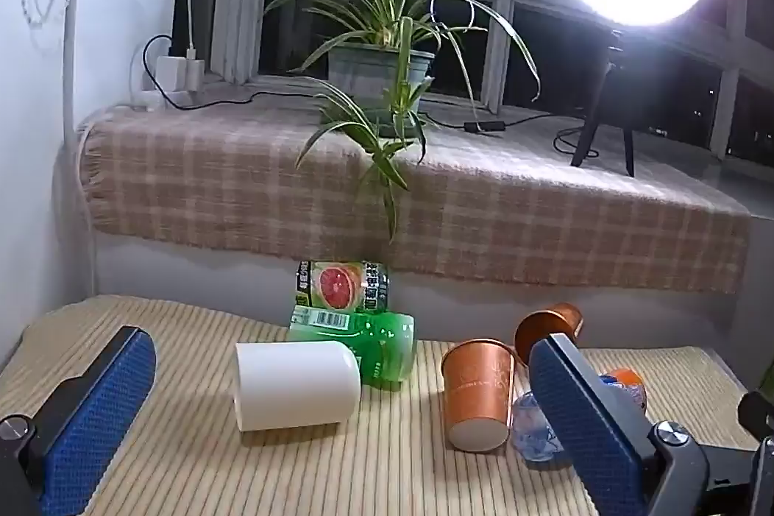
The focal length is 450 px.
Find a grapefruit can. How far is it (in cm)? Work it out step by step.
Pixel: (338, 286)
Endpoints: (296, 286), (388, 288)
Size in the image = sqrt((388 - 296)**2 + (288 - 286)**2) = 92 px
Real size ~ 9.4 cm
Distance from the camera = focal length * real size / size in the image = 450 * 9.4 / 92 = 46.0 cm
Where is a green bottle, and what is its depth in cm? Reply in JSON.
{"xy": [379, 339], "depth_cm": 39.3}
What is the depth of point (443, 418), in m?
0.371
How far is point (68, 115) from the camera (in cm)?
48.2
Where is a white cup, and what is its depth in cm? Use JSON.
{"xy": [285, 383], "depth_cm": 31.9}
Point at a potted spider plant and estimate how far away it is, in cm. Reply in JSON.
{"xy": [379, 14], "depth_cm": 56.5}
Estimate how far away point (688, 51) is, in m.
1.085
